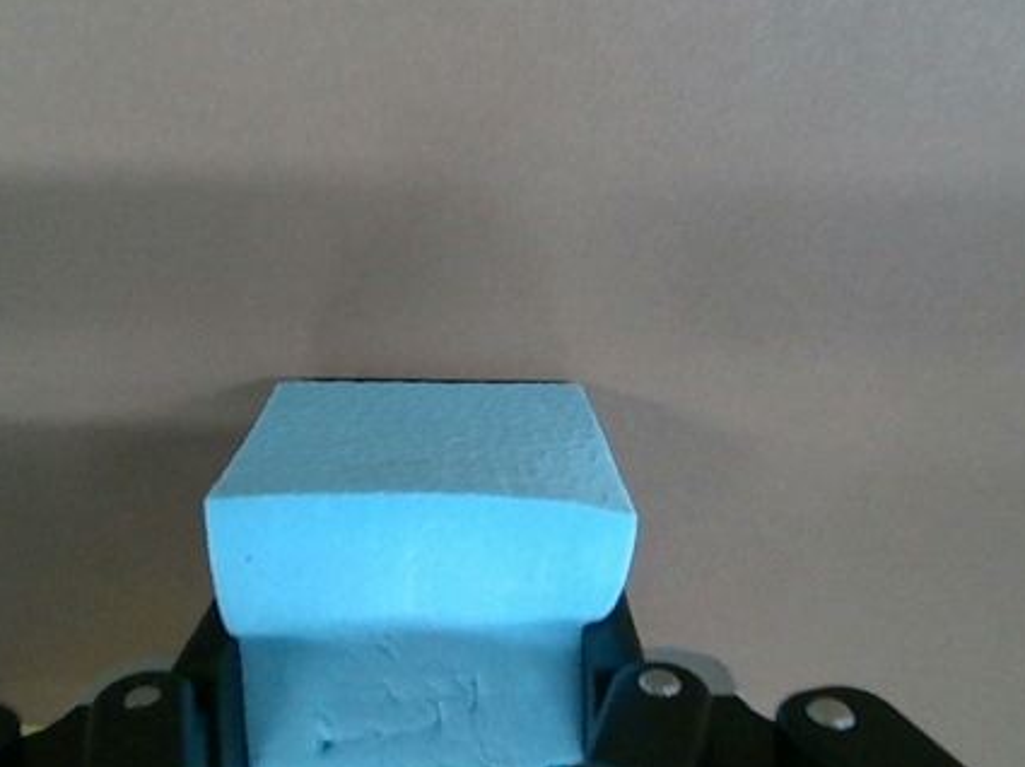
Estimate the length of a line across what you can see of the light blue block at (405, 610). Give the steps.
Actual span ≈ 5.3 cm
Edge pixels: (223, 610), (608, 610)
Span in the image = 608 − 223 = 385 px
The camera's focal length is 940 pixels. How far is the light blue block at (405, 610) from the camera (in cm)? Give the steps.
Depth = focal length × actual span ÷ span in the image = 940 × 5.3 ÷ 385 = 12.9 cm
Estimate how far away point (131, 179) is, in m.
0.180
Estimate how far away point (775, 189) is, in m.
0.181
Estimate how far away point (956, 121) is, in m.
0.178
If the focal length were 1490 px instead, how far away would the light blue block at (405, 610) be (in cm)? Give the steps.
Depth = focal length × actual span ÷ span in the image = 1490 × 5.3 ÷ 385 = 20.5 cm
